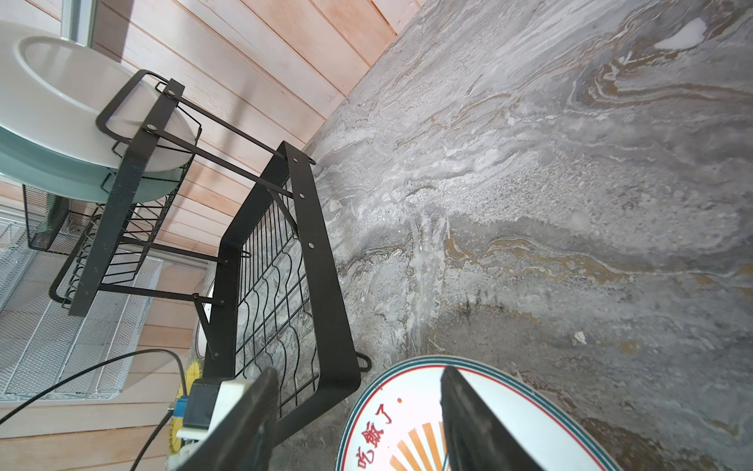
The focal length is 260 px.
Compared with the white plate at (61, 81), is the dish rack at (278, 324) on the right or the left in the picture?
right
Considering only the vertical axis of the image, is the white plate at (61, 81) down or up from the dish rack at (278, 324)?
up
Imagine the robot picked up the white plate at (61, 81) and placed it at the dish rack at (278, 324). Would it have moved the object closer to the camera or farther from the camera?
farther
